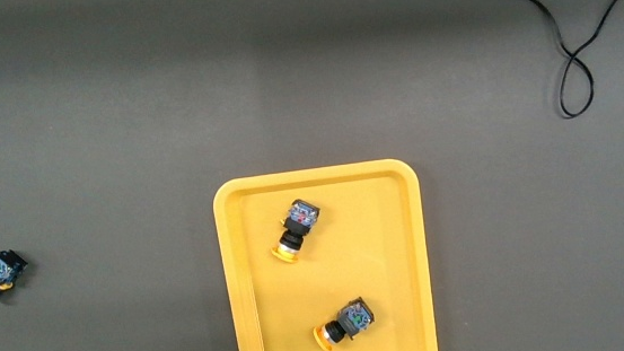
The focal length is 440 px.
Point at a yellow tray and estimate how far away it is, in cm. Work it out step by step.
Pixel: (365, 248)
Edges: (231, 303), (428, 278)
Size in the image = sqrt((428 - 231)**2 + (303 - 278)**2) = 199 px
Real size ~ 26.3 cm
Distance = focal length * real size / size in the image = 440 * 26.3 / 199 = 58.2 cm
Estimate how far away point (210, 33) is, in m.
0.56
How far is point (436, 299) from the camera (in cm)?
60.0
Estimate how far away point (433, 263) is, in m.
0.59
